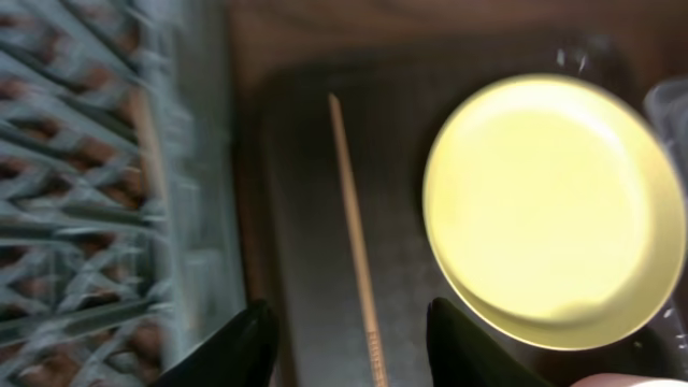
1. Are my fingertips within 14 cm of the yellow plate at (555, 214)?
No
2. Is the dish rack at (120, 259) located at the right of the gripper, in this picture?
No
3. How far past the fingertips, in the pointing direction, is the dish rack (centimetres)? No need to be exact. Digits only.
11
